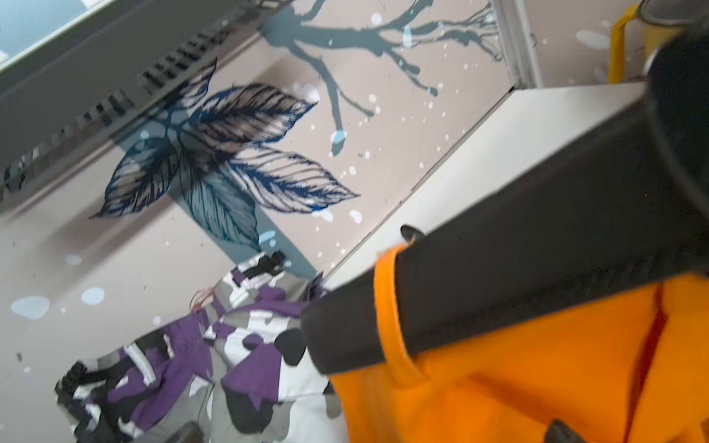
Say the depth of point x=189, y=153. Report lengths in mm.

499 mm or so.

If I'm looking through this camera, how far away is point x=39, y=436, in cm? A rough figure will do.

About 47 cm.

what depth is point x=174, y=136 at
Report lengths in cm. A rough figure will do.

Close to 49 cm.

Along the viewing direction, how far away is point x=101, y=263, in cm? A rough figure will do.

Estimated at 47 cm.

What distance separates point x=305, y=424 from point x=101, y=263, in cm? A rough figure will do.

Estimated: 36 cm.

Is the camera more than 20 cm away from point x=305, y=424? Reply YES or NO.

YES.

